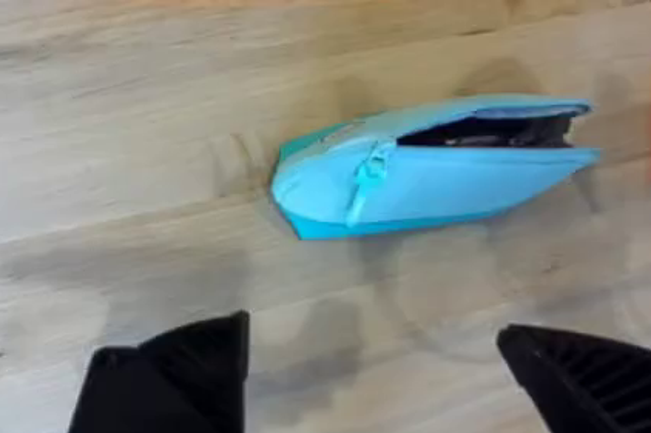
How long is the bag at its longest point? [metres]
0.219 m
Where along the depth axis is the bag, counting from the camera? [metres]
0.358 m
